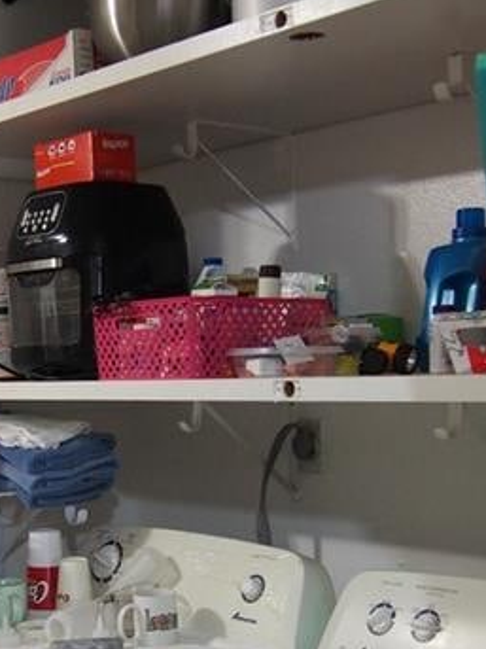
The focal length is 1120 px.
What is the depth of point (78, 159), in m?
2.15
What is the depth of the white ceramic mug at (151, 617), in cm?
202.9
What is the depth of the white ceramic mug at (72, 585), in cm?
220.9
